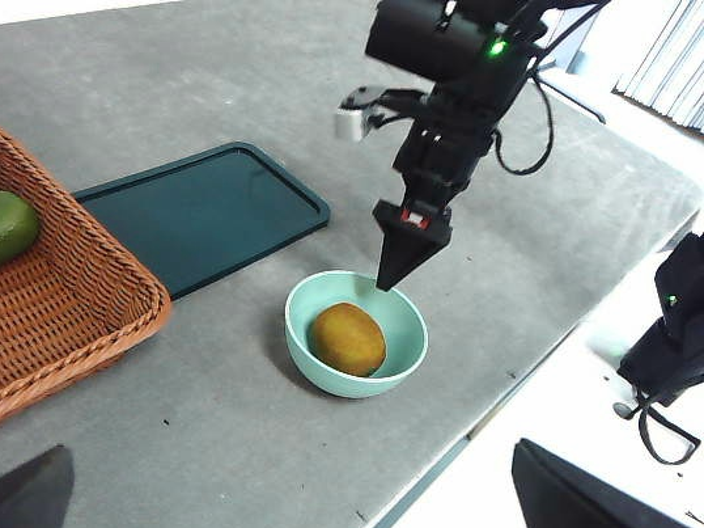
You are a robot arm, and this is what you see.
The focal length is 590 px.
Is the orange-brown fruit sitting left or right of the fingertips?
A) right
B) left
A) right
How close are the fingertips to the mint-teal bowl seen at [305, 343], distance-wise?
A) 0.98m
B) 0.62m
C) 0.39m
C) 0.39m
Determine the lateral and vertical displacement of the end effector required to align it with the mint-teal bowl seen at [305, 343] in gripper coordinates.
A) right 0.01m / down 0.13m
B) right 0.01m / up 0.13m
A) right 0.01m / down 0.13m
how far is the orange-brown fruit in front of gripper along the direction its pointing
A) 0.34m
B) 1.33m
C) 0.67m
A) 0.34m
